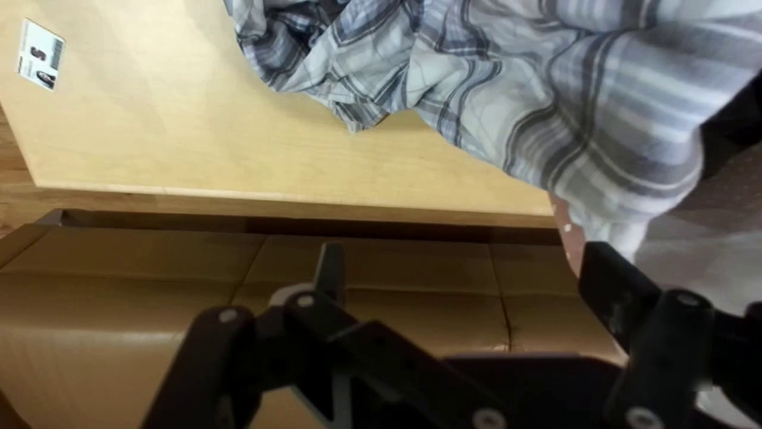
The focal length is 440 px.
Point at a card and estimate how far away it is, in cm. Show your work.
Position in the image: (41, 53)
Edge pixels: (18, 50), (60, 58)
Size in the image = √((60 - 18)² + (58 - 50)²) = 43 px
Actual size ≈ 5.9 cm
Depth = focal length · actual size / size in the image = 440 · 5.9 / 43 = 60.4 cm
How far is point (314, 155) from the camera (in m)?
0.662
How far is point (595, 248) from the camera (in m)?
0.153
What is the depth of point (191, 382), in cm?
8.6
